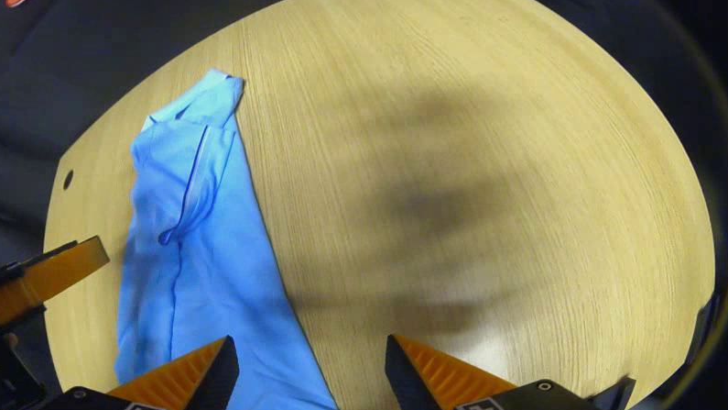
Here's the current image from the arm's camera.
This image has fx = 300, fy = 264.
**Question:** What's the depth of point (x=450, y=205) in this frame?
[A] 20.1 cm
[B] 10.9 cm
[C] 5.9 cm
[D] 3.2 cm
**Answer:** [A]

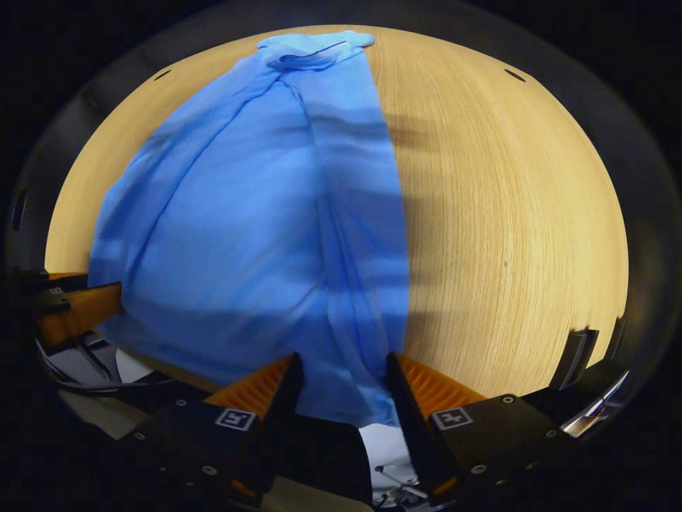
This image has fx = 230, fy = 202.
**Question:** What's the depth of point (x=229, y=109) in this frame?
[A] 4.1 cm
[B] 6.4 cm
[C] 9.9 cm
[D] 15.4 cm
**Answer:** [D]

